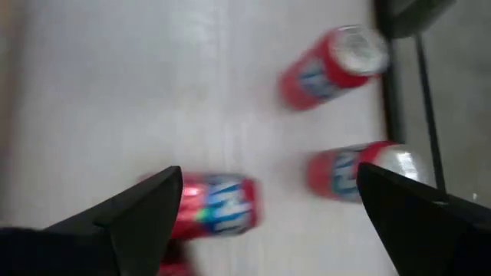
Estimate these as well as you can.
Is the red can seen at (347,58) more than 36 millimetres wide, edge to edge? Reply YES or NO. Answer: YES
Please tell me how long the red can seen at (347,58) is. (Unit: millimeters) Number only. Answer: 130
